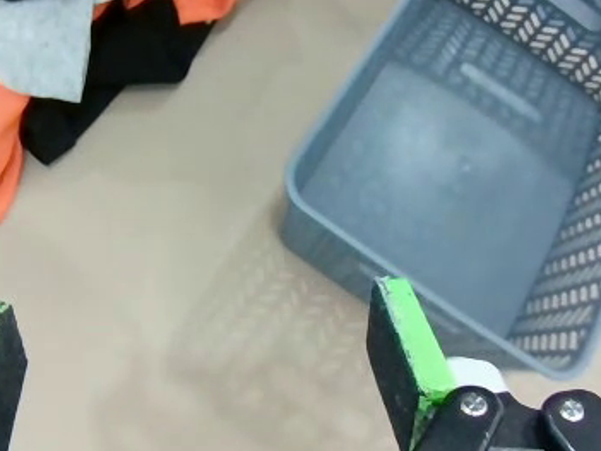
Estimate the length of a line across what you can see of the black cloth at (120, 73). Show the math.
Physical size: about 16.1 cm
Opposite edges: (47, 164), (174, 7)
Size in the image = sqrt((174 - 47)^2 + (164 - 7)^2) = 202 px
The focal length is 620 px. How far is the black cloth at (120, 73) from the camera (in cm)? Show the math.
Distance = focal length * physical size / size in the image = 620 * 16.1 / 202 = 49.4 cm
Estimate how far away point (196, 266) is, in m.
0.455
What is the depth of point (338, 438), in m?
0.413
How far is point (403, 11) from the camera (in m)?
0.403
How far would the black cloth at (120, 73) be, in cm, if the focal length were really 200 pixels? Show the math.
Distance = focal length * physical size / size in the image = 200 * 16.1 / 202 = 15.9 cm
